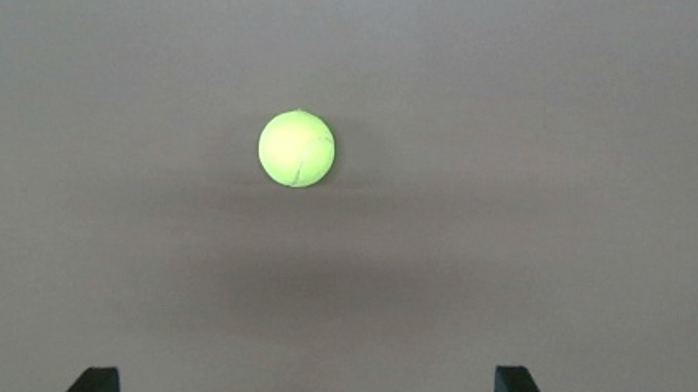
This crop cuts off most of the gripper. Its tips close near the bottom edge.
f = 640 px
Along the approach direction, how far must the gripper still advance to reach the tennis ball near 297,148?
That'd be 14.5 in.
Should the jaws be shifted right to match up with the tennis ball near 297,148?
No.
